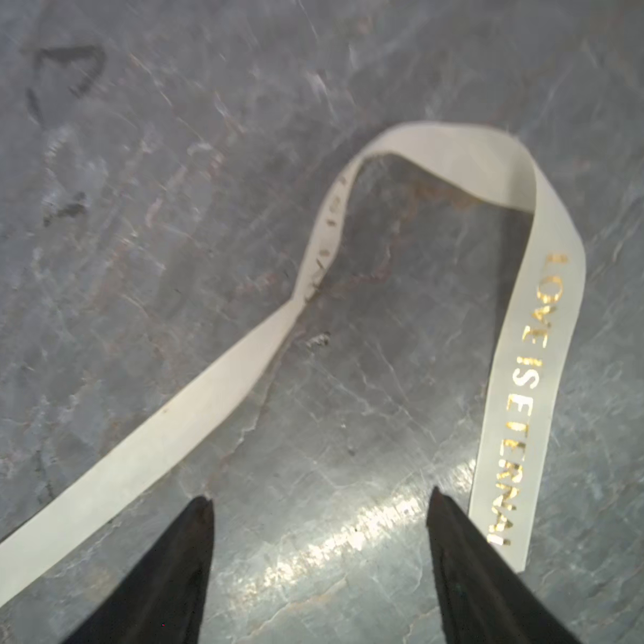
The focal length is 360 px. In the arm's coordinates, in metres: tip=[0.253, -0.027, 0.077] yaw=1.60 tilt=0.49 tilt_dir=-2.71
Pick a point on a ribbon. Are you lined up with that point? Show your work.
Ribbon: pixel (525, 363)
Where the gripper would land: (348, 428)
Gap right in the image ≈ 0.071 m
Gap up in the image ≈ 0.030 m
Image right, in the arm's axes = (cos(yaw), sin(yaw)) = (cos(1.60), sin(1.60)) = (-0.029, 1.000)
Image up, in the arm's axes = (-sin(yaw), cos(yaw)) = (-1.000, -0.029)
Move = gap right × image right + gap up × image up = 0.071 × (-0.029, 1.000) + 0.030 × (-1.000, -0.029) = (-0.032, 0.070) m
New position = tip + move = (0.253, -0.027) + (-0.032, 0.070) = (0.221, 0.043) m
Length of the move = √((-0.032)² + 0.070²) = 0.077 m
Lined up (within 0.02 m)? 0.077 ≥ 0.02, so no
